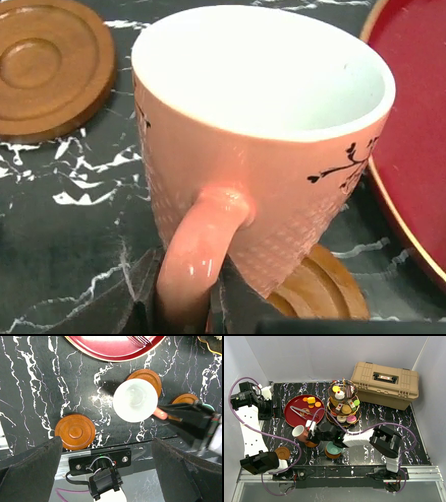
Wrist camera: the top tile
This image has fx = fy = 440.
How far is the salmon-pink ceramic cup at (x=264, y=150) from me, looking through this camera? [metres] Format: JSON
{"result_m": 0.110}

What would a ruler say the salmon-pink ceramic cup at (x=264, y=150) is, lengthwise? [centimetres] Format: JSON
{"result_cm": 9.7}

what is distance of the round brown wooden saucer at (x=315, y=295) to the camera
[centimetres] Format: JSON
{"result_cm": 22.7}

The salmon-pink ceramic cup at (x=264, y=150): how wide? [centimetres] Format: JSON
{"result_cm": 6.5}

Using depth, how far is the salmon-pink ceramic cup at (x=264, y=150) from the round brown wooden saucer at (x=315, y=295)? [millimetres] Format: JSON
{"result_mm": 137}

